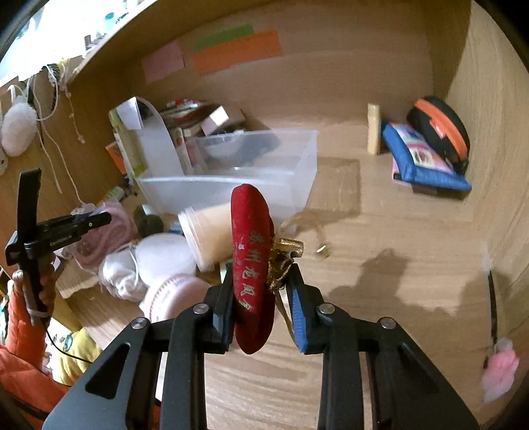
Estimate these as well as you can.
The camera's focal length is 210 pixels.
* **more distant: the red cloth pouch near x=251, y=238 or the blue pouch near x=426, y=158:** The blue pouch
